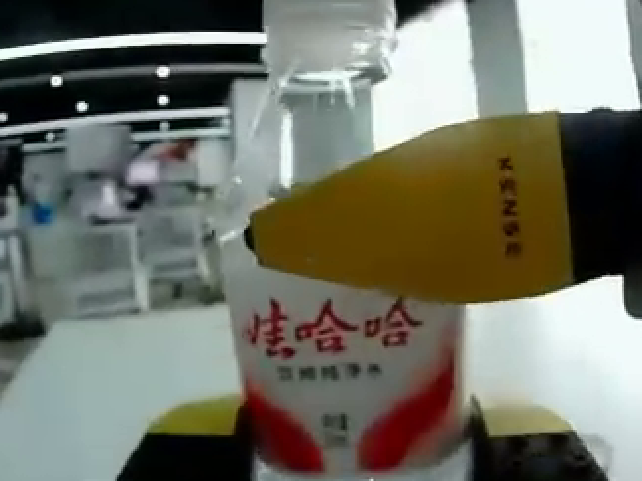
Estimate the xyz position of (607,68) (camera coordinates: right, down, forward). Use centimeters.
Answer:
(171.0, -102.9, 194.8)

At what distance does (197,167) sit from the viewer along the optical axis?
546.8 centimetres

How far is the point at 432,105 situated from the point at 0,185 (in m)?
3.802

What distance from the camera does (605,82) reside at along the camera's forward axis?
198.9 cm

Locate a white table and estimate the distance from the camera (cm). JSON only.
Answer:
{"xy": [102, 388], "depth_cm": 63.9}

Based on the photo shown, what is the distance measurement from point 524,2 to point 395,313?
3.279 meters

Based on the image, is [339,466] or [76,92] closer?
[339,466]

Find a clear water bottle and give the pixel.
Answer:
(351,349)

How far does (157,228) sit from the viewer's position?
294.3 cm

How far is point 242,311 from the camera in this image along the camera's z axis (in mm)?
83

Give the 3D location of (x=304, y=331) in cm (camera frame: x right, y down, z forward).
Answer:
(-0.3, 1.7, 7.7)

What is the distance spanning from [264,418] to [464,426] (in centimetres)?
4.4

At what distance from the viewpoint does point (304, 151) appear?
3.41 inches

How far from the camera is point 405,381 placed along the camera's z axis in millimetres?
76

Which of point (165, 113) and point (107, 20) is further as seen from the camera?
point (165, 113)

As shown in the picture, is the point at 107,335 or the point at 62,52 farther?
the point at 62,52

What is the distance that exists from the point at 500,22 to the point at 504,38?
14.7 cm

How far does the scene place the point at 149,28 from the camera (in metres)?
3.612

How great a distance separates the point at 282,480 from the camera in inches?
3.35
